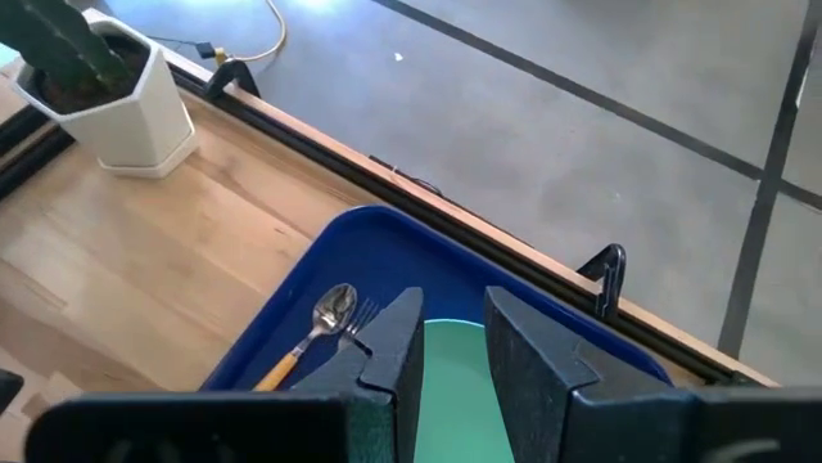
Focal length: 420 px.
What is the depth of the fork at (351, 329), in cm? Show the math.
Real size ≈ 6.5 cm
Edge pixels: (338, 346), (375, 302)
Size in pixels = √((375 - 338)² + (346 - 302)²) = 57 px
Distance = focal length × real size / size in pixels = 420 × 6.5 / 57 = 47.9 cm
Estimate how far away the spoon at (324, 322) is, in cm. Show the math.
Real size ≈ 13.0 cm
Edge pixels: (279, 384), (351, 286)
Size in pixels = √((351 - 279)² + (384 - 286)²) = 122 px
Distance = focal length × real size / size in pixels = 420 × 13.0 / 122 = 44.8 cm
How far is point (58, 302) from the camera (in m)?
0.47
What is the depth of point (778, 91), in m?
1.94
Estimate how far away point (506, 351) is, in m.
0.09
